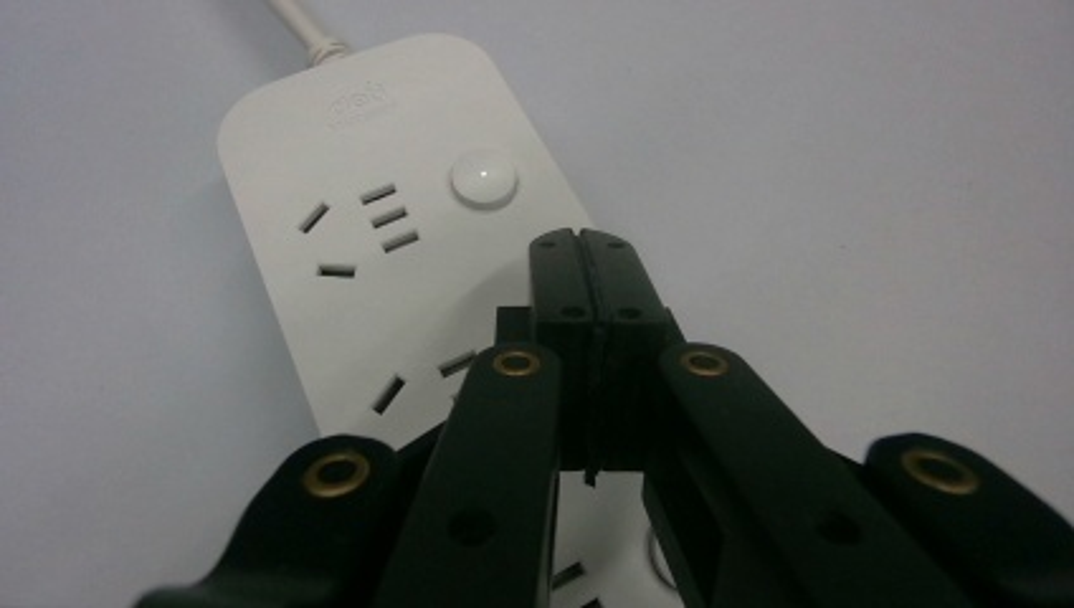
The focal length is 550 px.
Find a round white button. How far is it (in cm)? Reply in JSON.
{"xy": [485, 181], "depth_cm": 12.3}
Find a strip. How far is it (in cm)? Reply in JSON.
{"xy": [381, 239], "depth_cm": 11.8}
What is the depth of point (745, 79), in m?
0.181
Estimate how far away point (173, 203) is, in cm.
15.3
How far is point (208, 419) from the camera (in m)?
0.131
